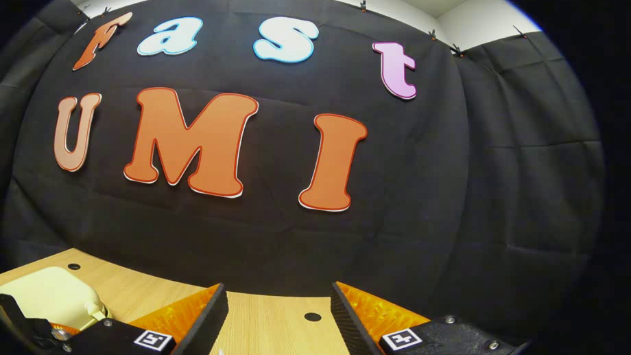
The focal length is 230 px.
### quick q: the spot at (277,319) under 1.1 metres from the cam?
Yes

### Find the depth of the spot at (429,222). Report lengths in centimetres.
Approx. 72.8 centimetres

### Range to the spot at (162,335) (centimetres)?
Approx. 5.0 centimetres

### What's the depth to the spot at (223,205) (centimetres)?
Approx. 53.4 centimetres

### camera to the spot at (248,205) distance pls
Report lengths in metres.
Approx. 0.554 metres

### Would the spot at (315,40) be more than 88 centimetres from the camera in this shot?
No

